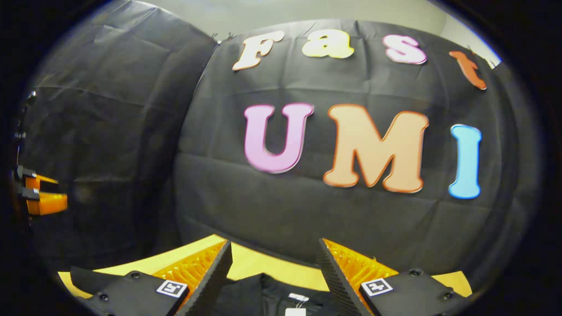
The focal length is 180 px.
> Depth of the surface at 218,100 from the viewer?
92 cm
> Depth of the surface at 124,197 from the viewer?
68 cm
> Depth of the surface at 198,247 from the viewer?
51 cm
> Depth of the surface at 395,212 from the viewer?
51 cm
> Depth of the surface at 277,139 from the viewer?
73 cm
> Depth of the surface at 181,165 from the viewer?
94 cm
